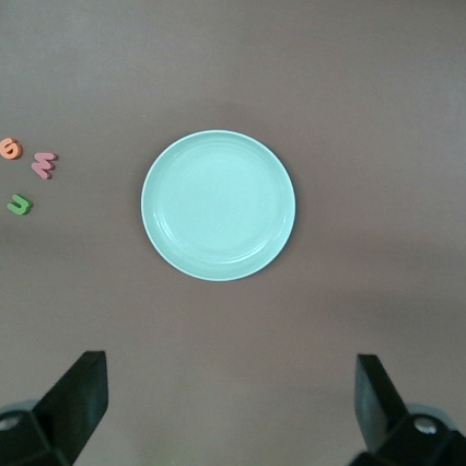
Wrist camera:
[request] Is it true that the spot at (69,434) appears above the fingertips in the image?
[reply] No.
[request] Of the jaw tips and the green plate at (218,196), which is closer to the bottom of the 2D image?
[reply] The jaw tips are closer to the bottom edge than the green plate at (218,196).
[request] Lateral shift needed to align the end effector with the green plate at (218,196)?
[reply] Should be 4.5 cm left.
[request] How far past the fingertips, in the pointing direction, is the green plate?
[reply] 40.8 cm ahead.
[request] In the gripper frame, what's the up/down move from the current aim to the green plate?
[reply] That's 3.0 cm up, gripper frame.
